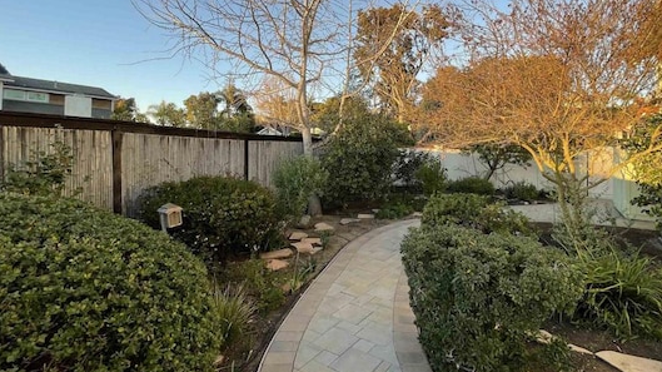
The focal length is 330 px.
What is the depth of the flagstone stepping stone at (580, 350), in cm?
305.3
